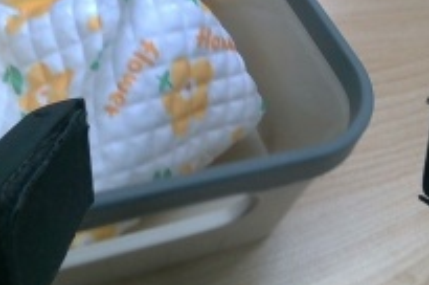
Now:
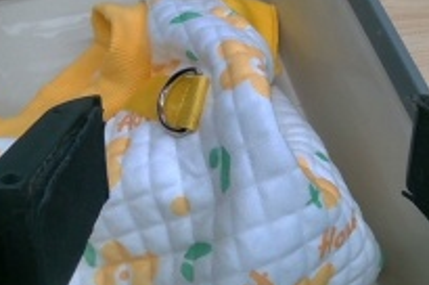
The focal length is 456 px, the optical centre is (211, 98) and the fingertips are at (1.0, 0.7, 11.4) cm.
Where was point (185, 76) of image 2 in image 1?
out of view
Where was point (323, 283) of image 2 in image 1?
[203, 78]
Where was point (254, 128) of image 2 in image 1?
out of view
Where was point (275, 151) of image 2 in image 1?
out of view
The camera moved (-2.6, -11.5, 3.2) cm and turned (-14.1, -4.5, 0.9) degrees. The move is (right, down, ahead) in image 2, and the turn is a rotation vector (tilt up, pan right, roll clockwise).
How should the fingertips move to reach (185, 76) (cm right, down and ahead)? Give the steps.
Same point in image 1: out of view, so can't triangulate
Depth by eye ≈ 16.9 cm
Right of the camera = (x - centre x) × depth / focal length = (185 - 211) × 16.9 / 456 = -1.0 cm
Down from the camera = (y - centre y) × depth / focal length = (76 - 98) × 16.9 / 456 = -0.8 cm
Offset = (right, down, depth) - fingertips = (-1.0, -0.8, 16.9) - (1.0, 0.7, 11.4) = (-2.0, -1.5, 5.5) cm
If I closed now, would that point be between the fingertips? no
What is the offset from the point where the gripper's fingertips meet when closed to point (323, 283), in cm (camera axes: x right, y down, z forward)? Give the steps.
Same point in image 1: (203, 78)
Lens distortion: small
Without the rotation = (203, 78) rotated by (14.1, 4.5, -0.9) degrees = (238, -38)
Shift in y = -38 - 283 = -321 px
Pixels from centre = -38 - 98 = -136 px
Depth = (focal length × move down - pixels from centre × move ahead) / shift = (456 × (-11.5) - (-136) × 3.2) / (-321) = (-5244 - (-435.2)) / (-321) = -4808.8 / (-321) = 15.0 cm
Right of the camera = (x - centre x) × depth / focal length = (323 - 211) × 15.0 / 456 = 3.7 cm
Down from the camera = (y - centre y) × depth / focal length = (283 - 98) × 15.0 / 456 = 6.1 cm
Offset = (right, down, depth) - fingertips = (3.7, 6.1, 15.0) - (1.0, 0.7, 11.4) = (2.7, 5.4, 3.6) cm
If I closed now, would that point be between the fingertips? no
